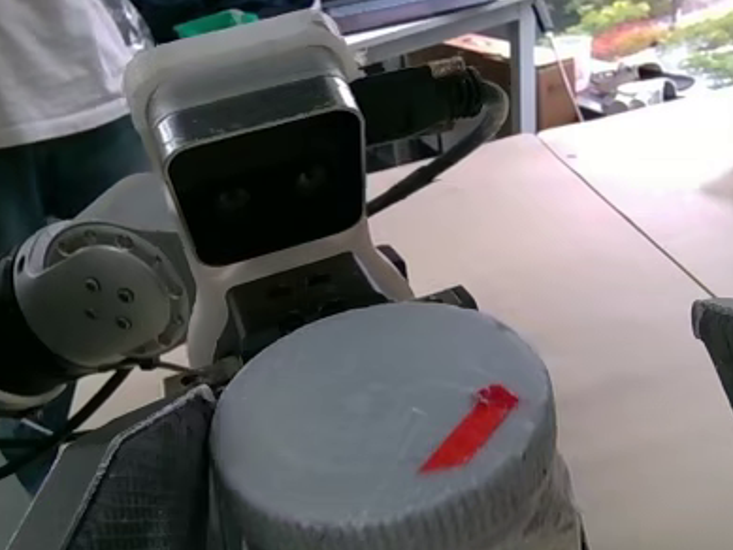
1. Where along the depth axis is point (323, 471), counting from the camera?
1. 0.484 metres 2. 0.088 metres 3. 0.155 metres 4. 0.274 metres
2.
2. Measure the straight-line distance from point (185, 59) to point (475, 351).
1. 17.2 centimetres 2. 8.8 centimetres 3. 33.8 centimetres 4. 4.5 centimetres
2.
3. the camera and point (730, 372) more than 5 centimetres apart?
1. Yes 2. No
1.
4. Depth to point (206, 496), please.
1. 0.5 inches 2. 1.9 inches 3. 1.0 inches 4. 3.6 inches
4.
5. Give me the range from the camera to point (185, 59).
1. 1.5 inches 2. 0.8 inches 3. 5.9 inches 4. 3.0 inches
3.
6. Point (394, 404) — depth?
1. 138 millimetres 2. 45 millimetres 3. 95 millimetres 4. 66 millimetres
3.
